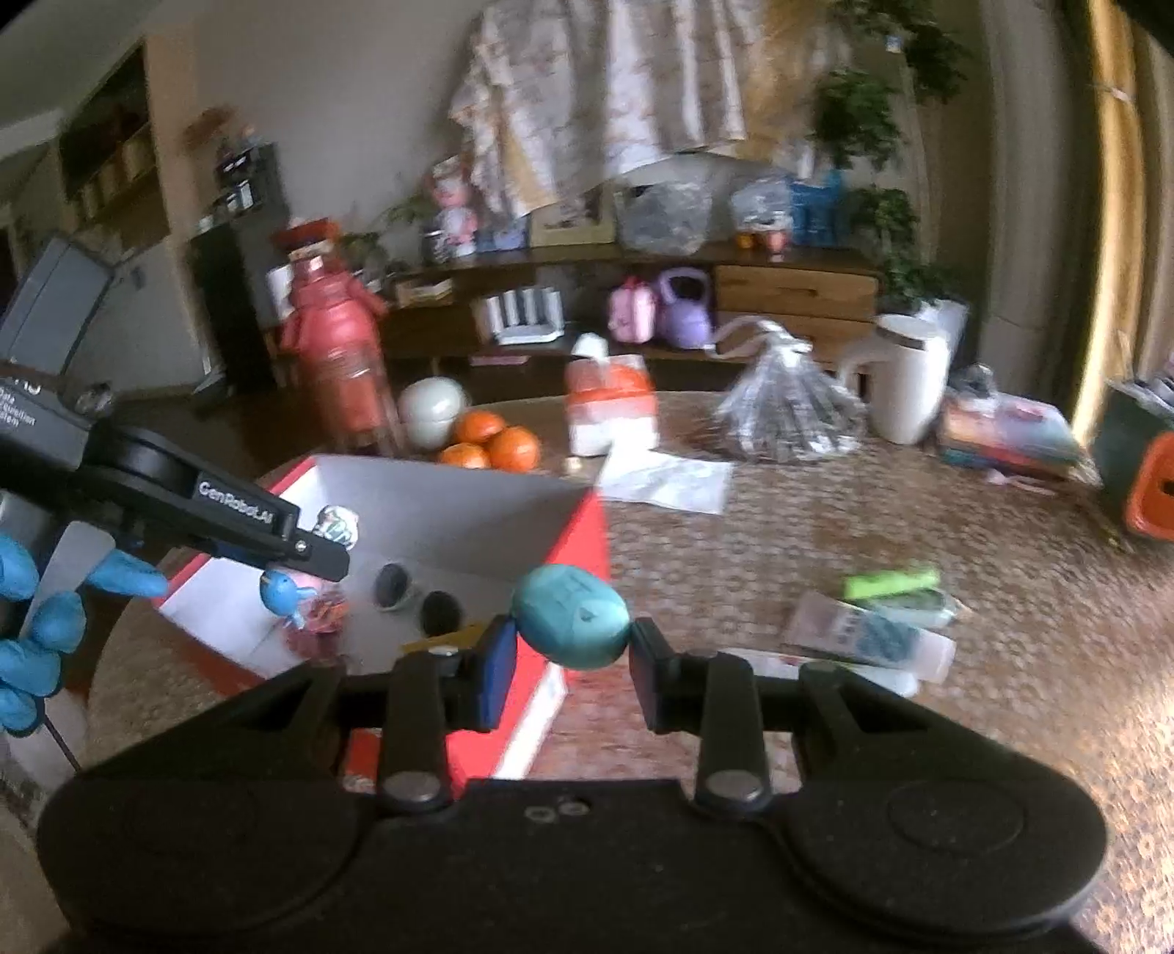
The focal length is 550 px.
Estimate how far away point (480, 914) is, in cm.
3.8
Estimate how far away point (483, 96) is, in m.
1.516
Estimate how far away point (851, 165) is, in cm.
133.3
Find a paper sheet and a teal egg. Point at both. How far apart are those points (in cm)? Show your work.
Paper sheet: at (633, 475), depth ≈ 56.2 cm
Teal egg: at (569, 614), depth ≈ 13.5 cm
Difference in the image plane ≈ 8.2 cm
Depth difference = 56.2 − 13.5 = 42.7 cm
Distance = √(difference in the image plane² + depth difference²) = √(8.2² + 42.7²) = 43.5 cm
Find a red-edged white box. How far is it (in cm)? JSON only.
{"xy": [467, 534], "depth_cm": 43.6}
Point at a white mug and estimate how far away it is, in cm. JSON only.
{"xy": [907, 349], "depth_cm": 49.3}
